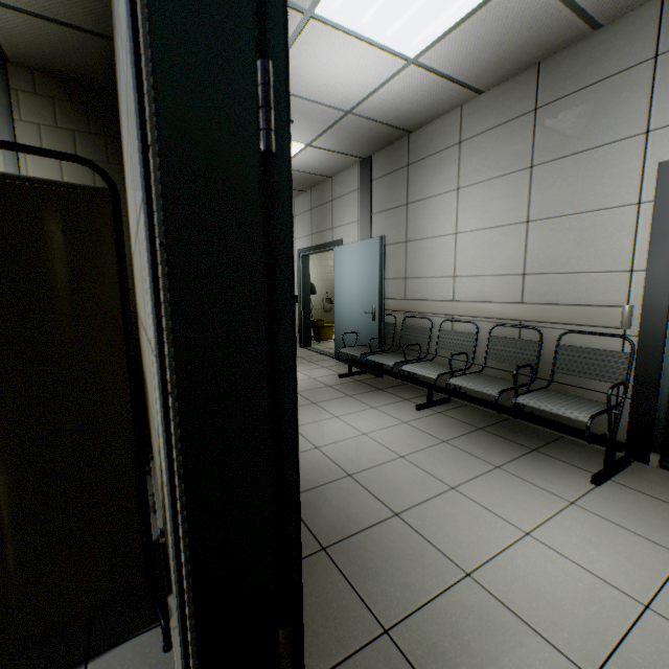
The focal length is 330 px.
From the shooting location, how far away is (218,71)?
0.66 meters

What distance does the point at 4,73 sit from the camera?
2857 mm

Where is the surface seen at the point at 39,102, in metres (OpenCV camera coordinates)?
(-2.67, -2.09, 3.03)

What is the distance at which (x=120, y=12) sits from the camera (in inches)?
49.3

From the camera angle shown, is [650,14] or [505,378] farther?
[505,378]

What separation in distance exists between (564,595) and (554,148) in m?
3.24

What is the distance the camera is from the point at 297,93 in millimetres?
3373

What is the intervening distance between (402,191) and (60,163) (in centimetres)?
377

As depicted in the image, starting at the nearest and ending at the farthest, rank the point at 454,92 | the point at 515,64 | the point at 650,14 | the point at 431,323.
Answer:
the point at 650,14
the point at 515,64
the point at 454,92
the point at 431,323

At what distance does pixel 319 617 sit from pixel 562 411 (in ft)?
6.83

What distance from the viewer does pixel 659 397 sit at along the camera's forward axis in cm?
246

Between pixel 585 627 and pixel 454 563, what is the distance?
52cm

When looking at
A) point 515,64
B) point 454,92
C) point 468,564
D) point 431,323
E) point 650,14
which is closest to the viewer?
point 468,564

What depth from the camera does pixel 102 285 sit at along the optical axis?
46.1 inches

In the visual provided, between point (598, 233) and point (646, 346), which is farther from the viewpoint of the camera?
point (598, 233)

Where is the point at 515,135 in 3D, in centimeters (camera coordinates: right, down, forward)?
(173, -189, 318)

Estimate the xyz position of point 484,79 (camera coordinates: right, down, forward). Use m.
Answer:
(1.43, -2.42, 3.18)

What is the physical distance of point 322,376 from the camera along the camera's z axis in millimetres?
5121

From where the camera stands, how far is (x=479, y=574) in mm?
1579

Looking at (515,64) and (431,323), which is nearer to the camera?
(515,64)

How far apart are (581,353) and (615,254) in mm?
815

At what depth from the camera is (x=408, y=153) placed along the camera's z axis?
4.37 meters

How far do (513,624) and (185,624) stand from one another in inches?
50.8
